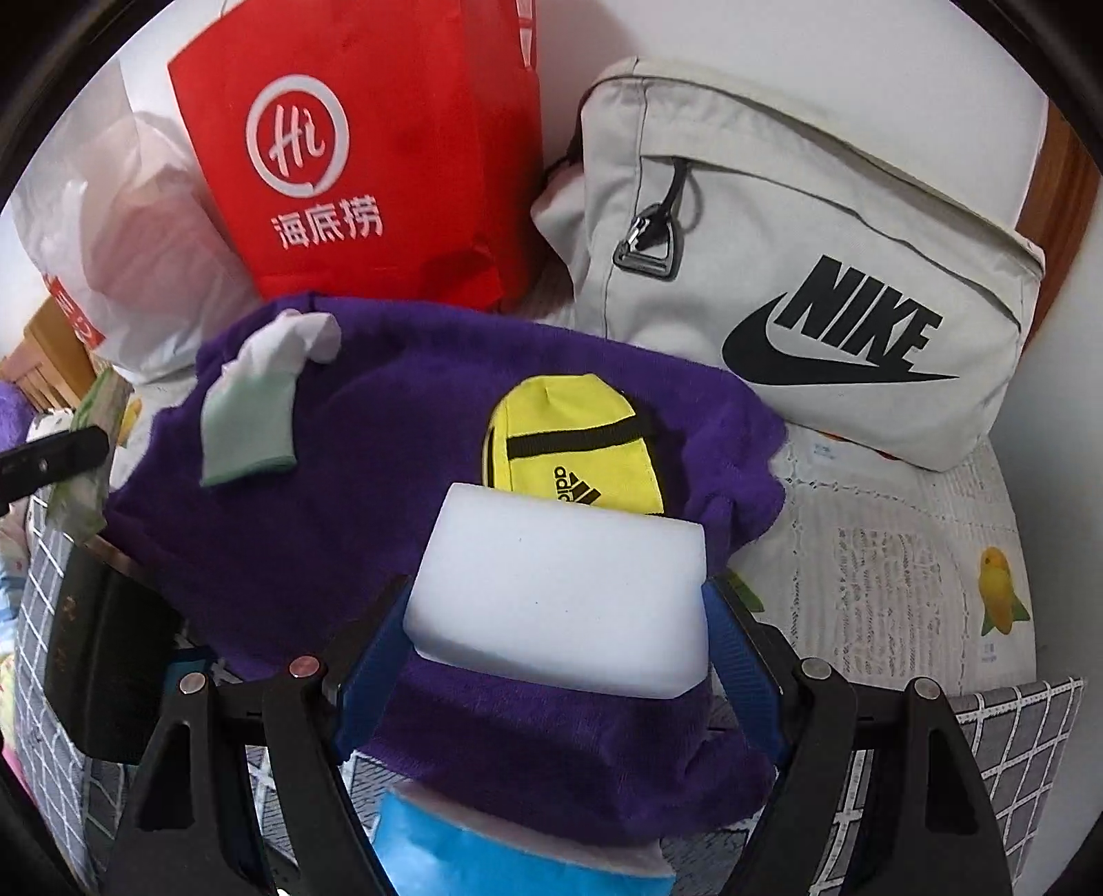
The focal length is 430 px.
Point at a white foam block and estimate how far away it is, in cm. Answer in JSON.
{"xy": [526, 589], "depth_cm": 10.7}
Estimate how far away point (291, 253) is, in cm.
22.8
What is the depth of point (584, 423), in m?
0.185
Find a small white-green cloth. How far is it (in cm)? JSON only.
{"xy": [250, 402], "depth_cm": 19.6}
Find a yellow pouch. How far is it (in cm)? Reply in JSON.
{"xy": [560, 437], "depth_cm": 18.3}
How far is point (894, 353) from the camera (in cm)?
16.0
